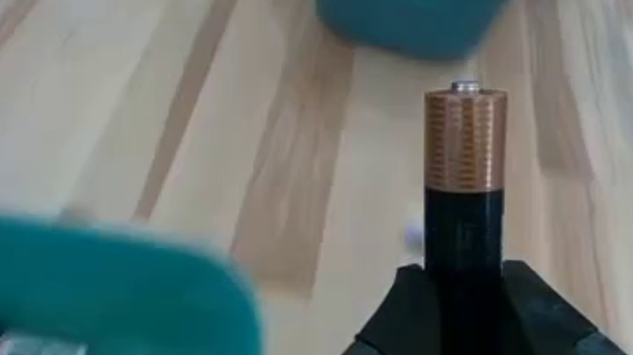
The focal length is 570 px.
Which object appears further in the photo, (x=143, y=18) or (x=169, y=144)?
(x=143, y=18)

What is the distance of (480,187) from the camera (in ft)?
0.299

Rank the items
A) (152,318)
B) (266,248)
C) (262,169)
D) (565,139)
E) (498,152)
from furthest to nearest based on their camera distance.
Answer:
(565,139), (262,169), (266,248), (152,318), (498,152)

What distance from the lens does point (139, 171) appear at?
0.328 meters

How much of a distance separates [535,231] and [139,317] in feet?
0.729

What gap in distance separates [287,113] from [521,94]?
17.0cm

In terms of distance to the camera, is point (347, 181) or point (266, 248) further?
point (347, 181)

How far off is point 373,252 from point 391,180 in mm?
51

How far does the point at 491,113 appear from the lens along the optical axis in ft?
0.296

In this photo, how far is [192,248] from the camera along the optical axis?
0.210m

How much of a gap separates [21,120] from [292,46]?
0.557 ft

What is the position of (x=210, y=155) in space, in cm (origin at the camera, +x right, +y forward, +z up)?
(-6.0, 33.8, 1.2)

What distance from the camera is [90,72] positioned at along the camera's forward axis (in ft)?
1.206

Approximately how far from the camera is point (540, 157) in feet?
1.195

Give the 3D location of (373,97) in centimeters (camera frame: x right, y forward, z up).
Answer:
(3.9, 38.0, 5.3)

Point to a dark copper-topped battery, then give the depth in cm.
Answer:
[465, 220], 9.2 cm

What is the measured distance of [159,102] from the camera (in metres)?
0.359

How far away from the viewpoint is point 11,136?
334mm
